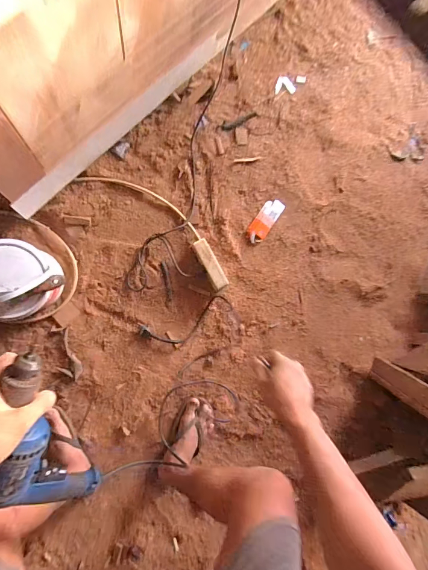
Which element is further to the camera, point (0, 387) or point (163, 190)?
point (163, 190)

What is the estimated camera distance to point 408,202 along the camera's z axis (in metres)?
1.257

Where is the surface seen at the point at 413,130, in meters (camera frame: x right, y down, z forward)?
(0.757, -0.586, 1.293)

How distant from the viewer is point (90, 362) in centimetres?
99.7

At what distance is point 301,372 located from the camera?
1.862 ft

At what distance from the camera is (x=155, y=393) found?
1028 millimetres

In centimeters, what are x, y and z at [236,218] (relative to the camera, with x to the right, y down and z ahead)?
(6.9, -20.9, 107.2)

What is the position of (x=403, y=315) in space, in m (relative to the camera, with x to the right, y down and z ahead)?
(0.648, 0.104, 1.166)

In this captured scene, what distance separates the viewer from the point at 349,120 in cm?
118.5

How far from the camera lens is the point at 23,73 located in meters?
0.583

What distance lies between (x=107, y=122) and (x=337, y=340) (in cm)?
95.3

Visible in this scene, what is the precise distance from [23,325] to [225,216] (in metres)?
0.664

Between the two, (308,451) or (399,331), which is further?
(399,331)

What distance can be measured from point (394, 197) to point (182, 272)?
821 mm

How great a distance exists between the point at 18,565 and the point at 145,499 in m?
0.551

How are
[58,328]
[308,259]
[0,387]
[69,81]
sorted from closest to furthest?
1. [0,387]
2. [69,81]
3. [58,328]
4. [308,259]

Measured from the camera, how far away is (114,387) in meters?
1.012

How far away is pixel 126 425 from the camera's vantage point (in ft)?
3.355

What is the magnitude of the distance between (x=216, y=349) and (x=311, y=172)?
0.659m

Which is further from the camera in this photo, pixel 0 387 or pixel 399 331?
pixel 399 331

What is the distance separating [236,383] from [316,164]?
768 mm

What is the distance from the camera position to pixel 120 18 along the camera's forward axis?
664mm

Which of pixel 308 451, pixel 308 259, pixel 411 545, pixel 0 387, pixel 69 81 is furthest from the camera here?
pixel 411 545
